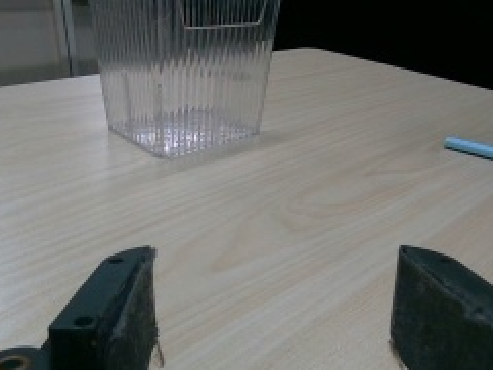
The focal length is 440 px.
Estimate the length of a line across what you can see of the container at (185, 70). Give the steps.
Physical size ≈ 12.0 cm
Opposite edges: (101, 78), (266, 78)
Size in the image = 266 − 101 = 165 px
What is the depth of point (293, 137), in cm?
36.2
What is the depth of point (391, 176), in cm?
31.0
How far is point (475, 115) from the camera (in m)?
0.46
